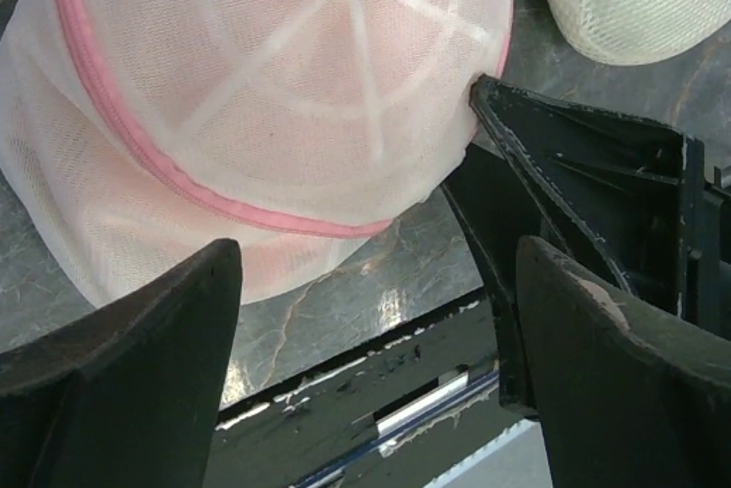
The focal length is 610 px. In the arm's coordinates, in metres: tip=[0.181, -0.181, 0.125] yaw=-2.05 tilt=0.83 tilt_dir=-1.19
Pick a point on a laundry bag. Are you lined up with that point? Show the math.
Laundry bag: pixel (260, 28)
Spot straight below the gripper: (275, 191)
Offset right in the picture ~ -0.003 m
Offset up in the picture ~ 0.051 m
Picture right, in the arm's axes = (cos(yaw), sin(yaw)) = (cos(-2.05), sin(-2.05)) = (-0.461, -0.887)
Picture up, in the arm's axes = (-sin(yaw), cos(yaw)) = (0.887, -0.461)
Move = offset right * picture right + offset up * picture up = -0.003 * (-0.461, -0.887) + 0.051 * (0.887, -0.461) = (0.047, -0.021) m
New position = tip + move = (0.181, -0.181) + (0.047, -0.021) = (0.228, -0.202) m
Distance to move = sqrt(0.047**2 + (-0.021)**2) = 0.051 m
Lined up (within 0.02 m)? 0.051 >= 0.02, so no
